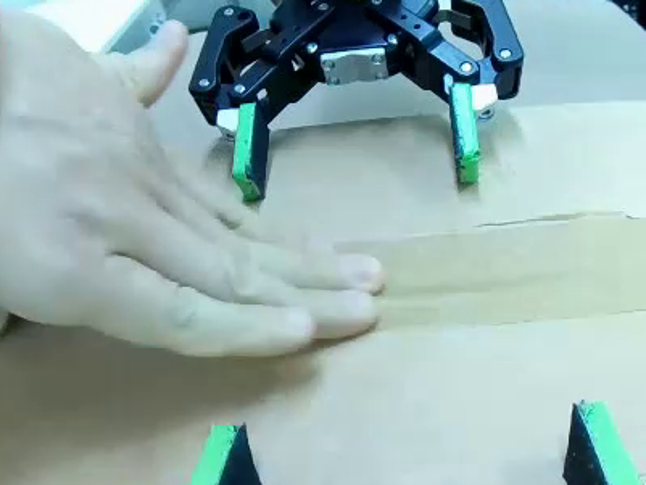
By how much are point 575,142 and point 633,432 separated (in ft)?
0.511

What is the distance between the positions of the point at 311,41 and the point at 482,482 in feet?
0.681

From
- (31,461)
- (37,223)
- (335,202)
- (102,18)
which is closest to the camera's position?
(37,223)

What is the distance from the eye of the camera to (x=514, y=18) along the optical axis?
620mm

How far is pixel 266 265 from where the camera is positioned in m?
0.188

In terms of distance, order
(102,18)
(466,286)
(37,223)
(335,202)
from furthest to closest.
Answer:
(102,18) > (335,202) > (466,286) > (37,223)

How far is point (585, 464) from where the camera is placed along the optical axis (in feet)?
0.370

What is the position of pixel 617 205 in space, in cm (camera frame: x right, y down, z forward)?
(11.8, -1.5, 21.4)

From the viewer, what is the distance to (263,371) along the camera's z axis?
175 millimetres

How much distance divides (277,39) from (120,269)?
15.4 centimetres

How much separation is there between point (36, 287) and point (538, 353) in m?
0.138

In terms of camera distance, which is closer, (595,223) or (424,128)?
(595,223)

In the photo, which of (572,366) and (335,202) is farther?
(335,202)

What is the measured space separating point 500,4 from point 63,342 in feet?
0.779

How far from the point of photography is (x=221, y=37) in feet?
0.862

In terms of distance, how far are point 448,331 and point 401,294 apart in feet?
0.077

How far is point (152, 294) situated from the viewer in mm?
152

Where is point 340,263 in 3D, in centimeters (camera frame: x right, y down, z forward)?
(0.6, 0.7, 20.4)

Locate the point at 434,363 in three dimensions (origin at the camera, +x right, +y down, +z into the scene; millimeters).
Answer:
(32, 35, 164)

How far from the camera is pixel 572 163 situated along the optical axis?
23.9 centimetres

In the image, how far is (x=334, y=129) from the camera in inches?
11.43

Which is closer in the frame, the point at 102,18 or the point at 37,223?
the point at 37,223

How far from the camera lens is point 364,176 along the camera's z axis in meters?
0.256
